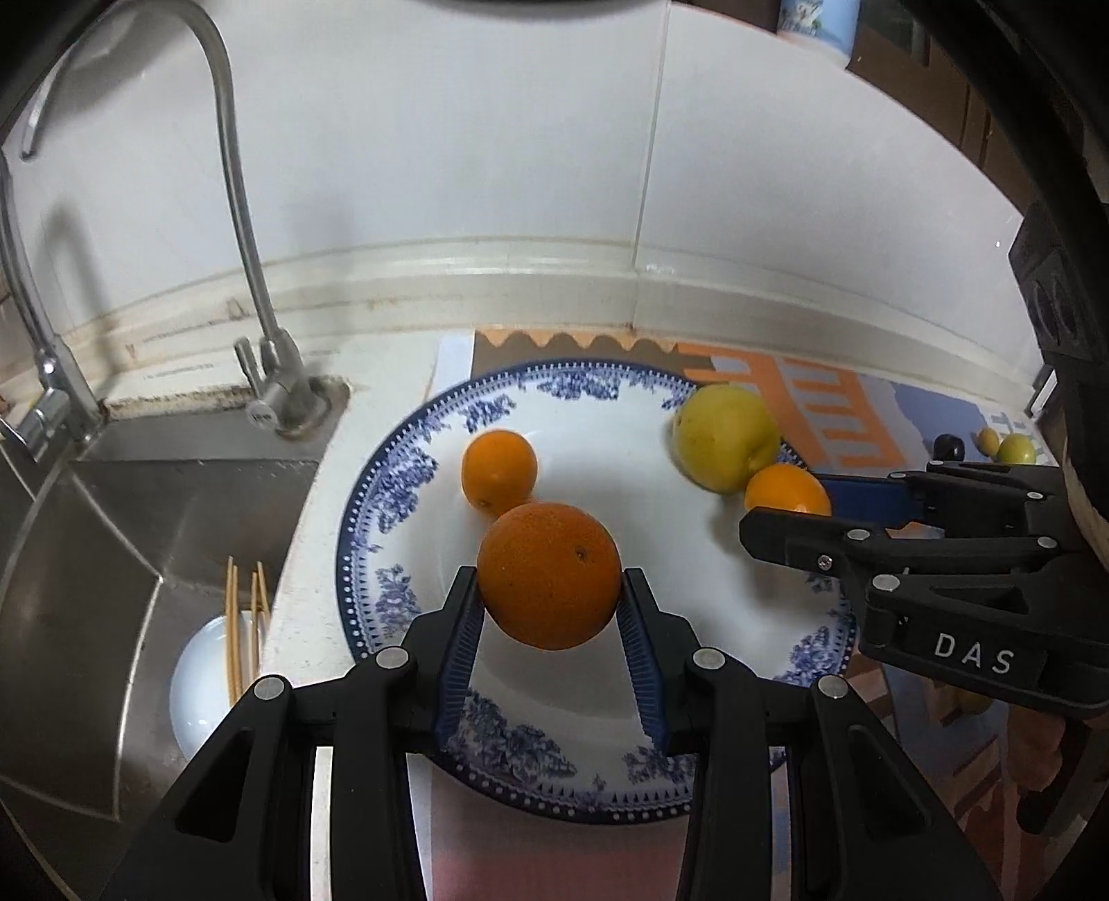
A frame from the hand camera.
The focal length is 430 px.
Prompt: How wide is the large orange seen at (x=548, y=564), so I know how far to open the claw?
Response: The large orange seen at (x=548, y=564) measures 3.7cm across.

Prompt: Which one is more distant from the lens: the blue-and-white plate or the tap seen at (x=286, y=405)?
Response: Comparing the blue-and-white plate with the tap seen at (x=286, y=405), the object at greater depth is the tap.

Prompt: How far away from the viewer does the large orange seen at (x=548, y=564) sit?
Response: The large orange seen at (x=548, y=564) lies at roughly 9.7cm from the camera.

